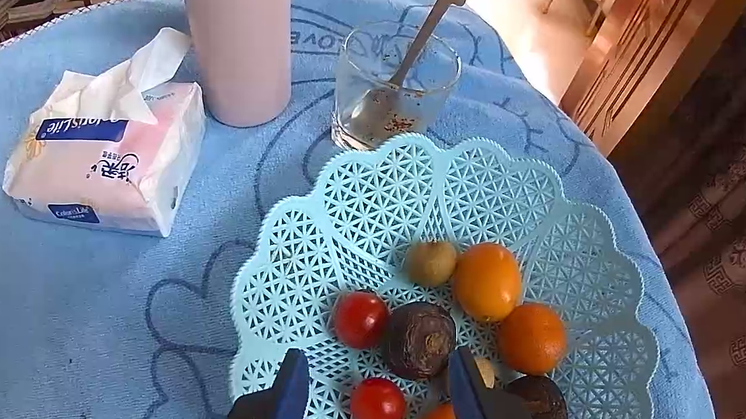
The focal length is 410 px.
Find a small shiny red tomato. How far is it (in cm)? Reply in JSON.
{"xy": [376, 405], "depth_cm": 18.6}
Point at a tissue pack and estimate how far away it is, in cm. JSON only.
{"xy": [118, 168], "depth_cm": 19.0}
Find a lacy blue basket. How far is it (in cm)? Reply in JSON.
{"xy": [339, 238], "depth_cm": 21.8}
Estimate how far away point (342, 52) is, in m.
0.21
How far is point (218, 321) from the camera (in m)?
0.21
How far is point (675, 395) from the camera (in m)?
0.20
